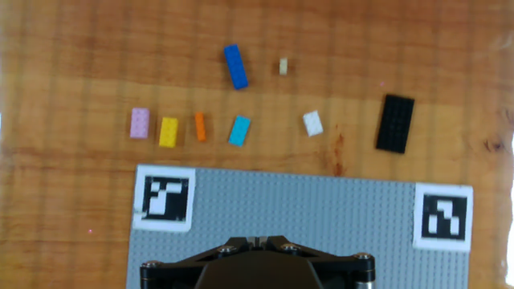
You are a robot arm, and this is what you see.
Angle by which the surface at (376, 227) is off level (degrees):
2
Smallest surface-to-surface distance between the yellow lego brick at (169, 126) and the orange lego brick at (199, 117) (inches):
0.8
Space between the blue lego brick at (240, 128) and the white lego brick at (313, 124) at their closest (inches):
2.4
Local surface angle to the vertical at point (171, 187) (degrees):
89
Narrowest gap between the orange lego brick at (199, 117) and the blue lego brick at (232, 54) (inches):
1.8
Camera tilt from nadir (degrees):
3
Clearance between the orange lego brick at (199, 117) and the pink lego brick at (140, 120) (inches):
2.1
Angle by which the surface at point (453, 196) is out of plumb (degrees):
90
